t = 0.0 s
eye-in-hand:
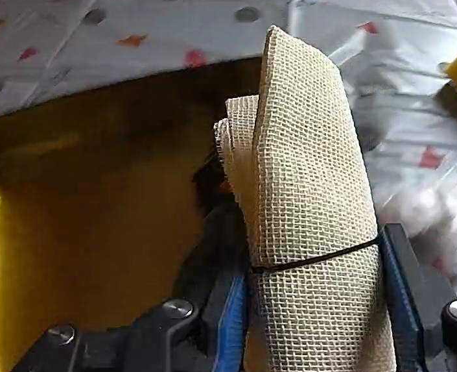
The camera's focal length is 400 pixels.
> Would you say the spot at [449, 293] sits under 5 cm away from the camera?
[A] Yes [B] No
B
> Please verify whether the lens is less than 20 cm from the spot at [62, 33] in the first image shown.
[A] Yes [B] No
B
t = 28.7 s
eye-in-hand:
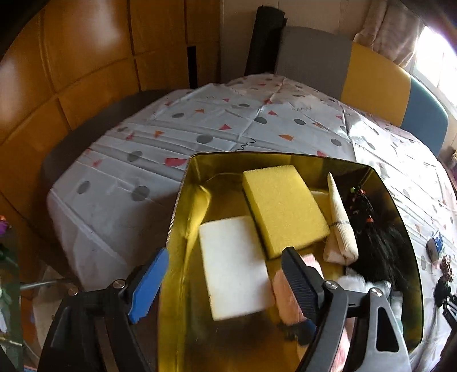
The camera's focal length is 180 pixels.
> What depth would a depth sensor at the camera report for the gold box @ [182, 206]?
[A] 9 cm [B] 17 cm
B
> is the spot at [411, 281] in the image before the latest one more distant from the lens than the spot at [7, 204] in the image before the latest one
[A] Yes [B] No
B
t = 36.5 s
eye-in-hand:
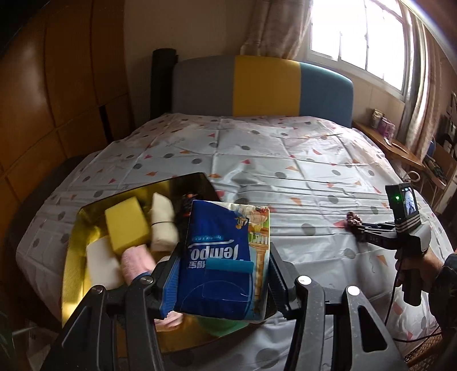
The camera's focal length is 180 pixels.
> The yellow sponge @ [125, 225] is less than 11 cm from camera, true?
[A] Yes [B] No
B
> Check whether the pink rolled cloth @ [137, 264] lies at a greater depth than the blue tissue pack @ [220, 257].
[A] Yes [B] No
A
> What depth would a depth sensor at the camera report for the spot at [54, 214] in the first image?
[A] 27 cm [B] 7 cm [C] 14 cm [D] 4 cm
A
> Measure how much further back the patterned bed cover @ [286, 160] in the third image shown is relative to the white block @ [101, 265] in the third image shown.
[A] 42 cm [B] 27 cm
B
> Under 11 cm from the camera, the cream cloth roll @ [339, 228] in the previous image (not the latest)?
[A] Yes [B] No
B
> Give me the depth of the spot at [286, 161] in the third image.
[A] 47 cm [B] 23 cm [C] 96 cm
A
